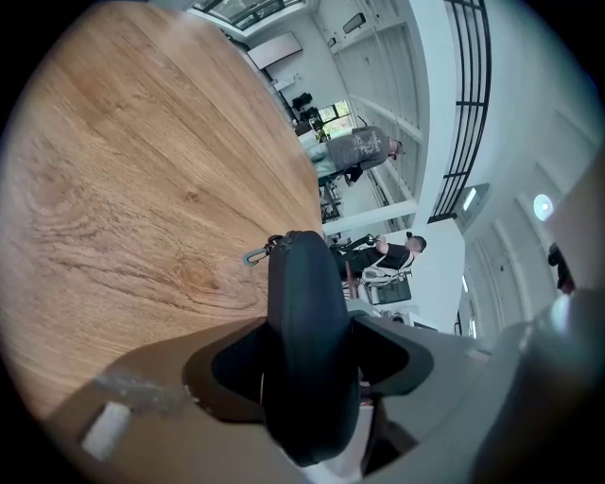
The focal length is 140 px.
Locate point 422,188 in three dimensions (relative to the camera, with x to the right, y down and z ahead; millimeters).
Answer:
(2163, -1070, 2156)

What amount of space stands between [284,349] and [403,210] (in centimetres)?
343.1

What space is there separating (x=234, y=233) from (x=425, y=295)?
3.481 meters

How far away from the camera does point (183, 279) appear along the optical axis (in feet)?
0.386

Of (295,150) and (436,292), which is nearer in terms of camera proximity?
(295,150)

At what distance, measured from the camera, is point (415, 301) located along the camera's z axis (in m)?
2.390

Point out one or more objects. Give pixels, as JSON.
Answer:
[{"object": "glasses case", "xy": [303, 311]}, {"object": "tabletop", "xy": [142, 189]}]

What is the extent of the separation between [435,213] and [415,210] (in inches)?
33.20

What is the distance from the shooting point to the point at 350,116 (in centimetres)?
349.9

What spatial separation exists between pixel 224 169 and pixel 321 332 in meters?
0.257

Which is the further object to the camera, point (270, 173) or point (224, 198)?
point (270, 173)

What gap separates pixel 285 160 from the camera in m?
0.442

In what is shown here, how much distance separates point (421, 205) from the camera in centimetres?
249.5

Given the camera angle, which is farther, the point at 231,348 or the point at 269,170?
the point at 269,170

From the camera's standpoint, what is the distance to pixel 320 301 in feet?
0.320

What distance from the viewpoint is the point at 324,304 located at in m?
0.097

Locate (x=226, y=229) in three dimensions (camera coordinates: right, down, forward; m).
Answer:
(-0.112, -0.023, 0.183)

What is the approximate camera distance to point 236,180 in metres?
0.221
